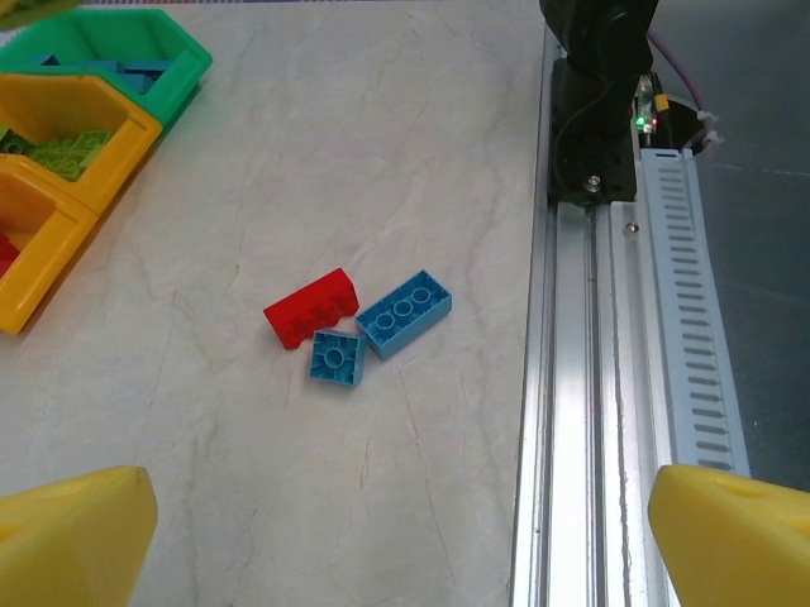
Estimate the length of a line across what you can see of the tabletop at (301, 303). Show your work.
Real span ≈ 38.6 cm
Edges: (49, 303), (525, 303)
Apparent span = 525 - 49 = 476 px
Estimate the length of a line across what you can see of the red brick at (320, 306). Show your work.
Real span ≈ 6.2 cm
Edges: (275, 331), (353, 288)
Apparent span = √((353 - 275)² + (331 - 288)²) = 89 px
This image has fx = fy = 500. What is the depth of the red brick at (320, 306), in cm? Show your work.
Depth = focal length × real span / apparent span = 500 × 6.2 / 89 = 34.8 cm
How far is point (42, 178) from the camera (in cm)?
39.9
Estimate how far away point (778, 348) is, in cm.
32.6
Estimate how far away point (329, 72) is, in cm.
55.9
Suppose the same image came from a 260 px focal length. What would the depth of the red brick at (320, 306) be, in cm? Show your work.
Depth = focal length × real span / apparent span = 260 × 6.2 / 89 = 18.1 cm
